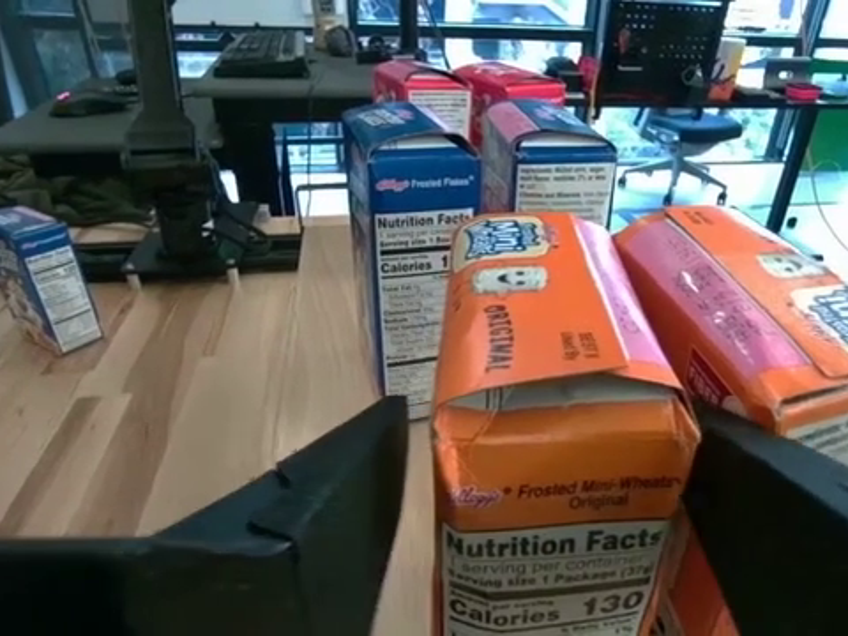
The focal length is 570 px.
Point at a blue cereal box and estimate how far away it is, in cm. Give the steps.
Pixel: (23, 237)
Edge pixels: (9, 206), (75, 349)
Size in the image = sqrt((75 - 9)^2 + (349 - 206)^2) = 157 px
Real size: about 13.7 cm
Depth = focal length * real size / size in the image = 570 * 13.7 / 157 = 49.7 cm
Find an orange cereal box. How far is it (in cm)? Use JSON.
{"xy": [788, 350], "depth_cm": 9.3}
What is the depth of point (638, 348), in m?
0.088
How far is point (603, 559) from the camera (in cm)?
9.0
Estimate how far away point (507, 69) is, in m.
0.361
